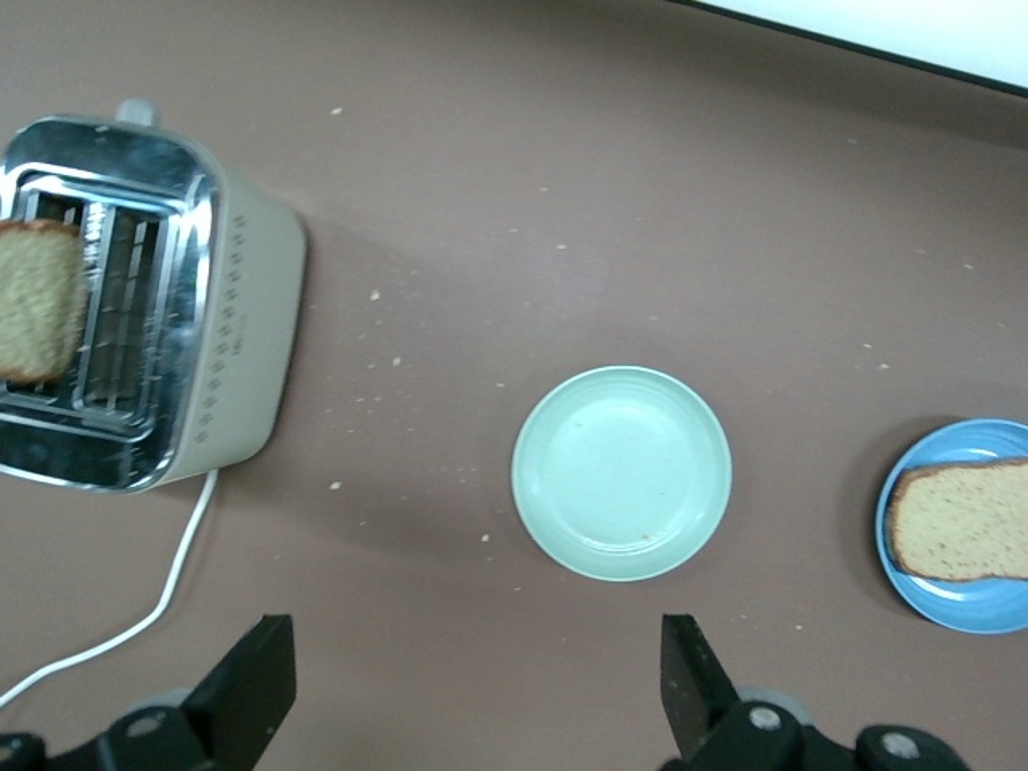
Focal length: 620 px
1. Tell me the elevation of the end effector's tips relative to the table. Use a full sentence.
To bring its tips level with the table, the hand must descend 42.9 centimetres.
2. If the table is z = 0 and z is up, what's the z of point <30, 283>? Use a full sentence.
Point <30, 283> is 19.7 centimetres above the table.
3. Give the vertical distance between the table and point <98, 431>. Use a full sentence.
Relative to the table, the height of point <98, 431> is 18.1 centimetres.
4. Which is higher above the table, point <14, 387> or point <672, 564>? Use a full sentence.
Of point <14, 387> and point <672, 564>, point <14, 387> is higher.
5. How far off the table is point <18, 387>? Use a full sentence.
Measured up from the table, point <18, 387> is at 18.3 centimetres.
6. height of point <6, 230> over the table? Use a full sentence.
Point <6, 230> is 21.4 centimetres above the table.
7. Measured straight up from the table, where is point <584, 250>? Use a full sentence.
Relative to the table, the height of point <584, 250> is 0.0 centimetres.
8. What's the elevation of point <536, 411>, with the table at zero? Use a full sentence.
Relative to the table, the height of point <536, 411> is 1.7 centimetres.
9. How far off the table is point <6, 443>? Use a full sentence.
Point <6, 443> is 18.2 centimetres above the table.
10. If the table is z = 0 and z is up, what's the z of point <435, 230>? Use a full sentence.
Measured up from the table, point <435, 230> is at 0.0 centimetres.
